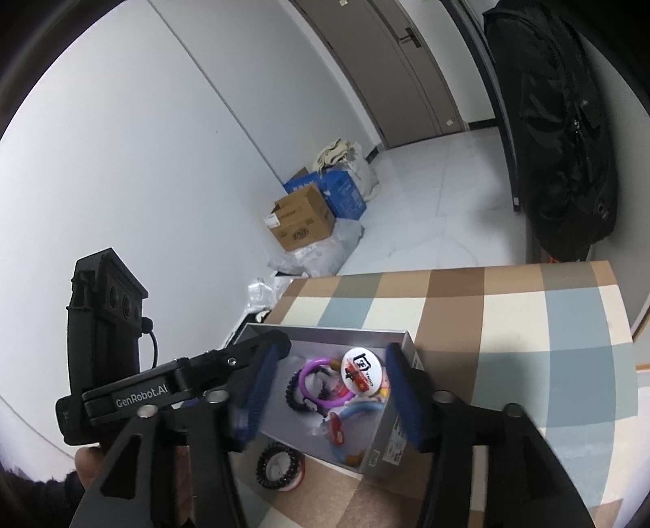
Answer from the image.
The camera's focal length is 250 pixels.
<question>Say which is nearer to the lens: the white round badge located at (358, 372) or the spot at (389, 296).</question>
<answer>white round badge located at (358, 372)</answer>
<question>How much extra depth does the spot at (328, 78) have over the spot at (185, 101)? Measure in mm. Number only.</question>
<answer>873</answer>
<question>Give a pixel on the checkered tablecloth, and its distance along the optical axis in mm.</question>
<answer>(528, 345), 150 millimetres</answer>
